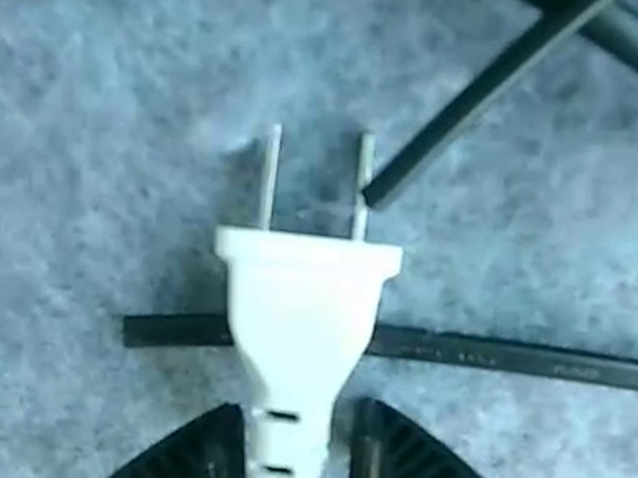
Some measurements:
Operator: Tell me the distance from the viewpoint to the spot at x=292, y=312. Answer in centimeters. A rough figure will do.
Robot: The depth is 11 cm.
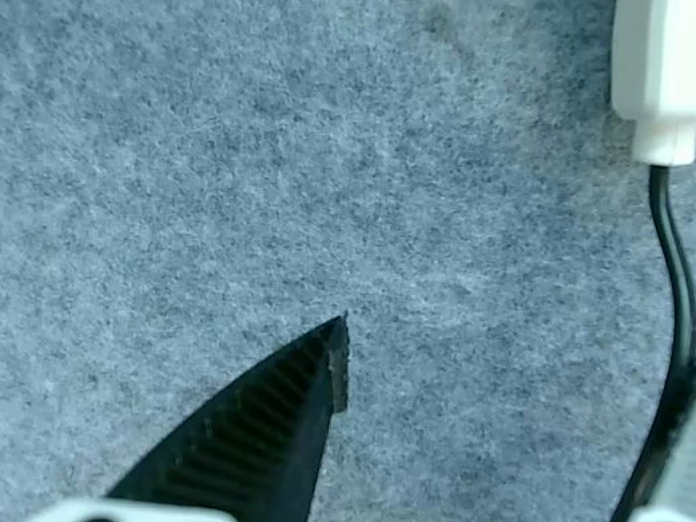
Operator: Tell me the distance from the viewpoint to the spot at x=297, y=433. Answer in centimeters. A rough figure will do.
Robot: The depth is 10 cm.
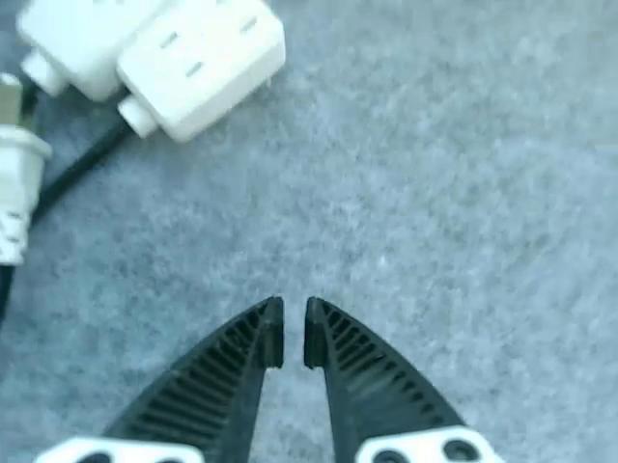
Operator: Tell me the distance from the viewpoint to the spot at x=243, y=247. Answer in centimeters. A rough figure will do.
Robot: The depth is 15 cm.
